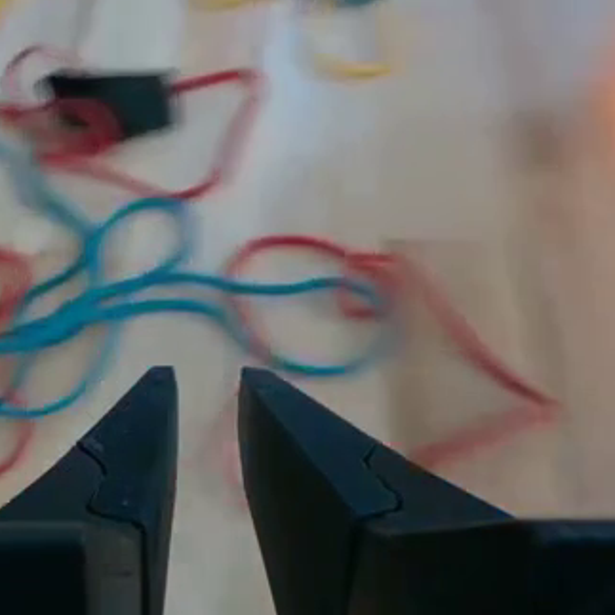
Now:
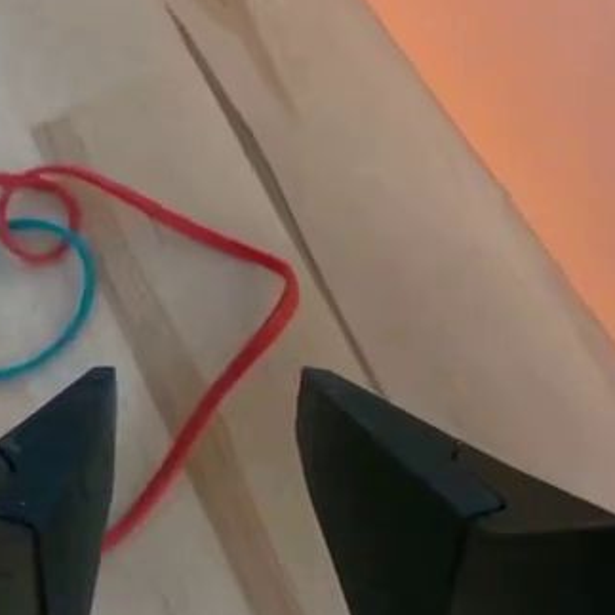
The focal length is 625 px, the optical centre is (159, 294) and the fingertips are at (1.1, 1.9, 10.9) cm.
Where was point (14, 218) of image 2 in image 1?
[349, 281]
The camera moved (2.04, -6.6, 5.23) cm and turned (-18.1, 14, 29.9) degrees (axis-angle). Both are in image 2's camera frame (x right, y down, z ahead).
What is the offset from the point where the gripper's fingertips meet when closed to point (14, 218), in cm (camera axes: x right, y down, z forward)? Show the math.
Match in image 1: (349, 281)
Lens distortion: small
Without the rotation = (349, 281) rotated by (18.1, -14, -29.9) degrees = (120, 29)
Shift in y = 29 − 218 = -189 px
Pixels from centre = 29 − 294 = -265 px
Depth = (focal length × move down − pixels from centre × move ahead) / shift = (625 × (-6.6) − (-265) × 5.23) / (-189) = (-4125 − (-1385.95)) / (-189) = -2739.05 / (-189) = 14.5 cm
Right of the camera = (x − centre x) × depth / focal length = (14 − 159) × 14.5 / 625 = -3.4 cm
Down from the camera = (y − centre y) × depth / focal length = (218 − 294) × 14.5 / 625 = -1.8 cm
From the fingertips = (right, down, depth) − fingertips = (-3.4, -1.8, 14.5) − (1.1, 1.9, 10.9) = (-4.5, -3.7, 3.6) cm
Would the fingertips close on that exact spot? no
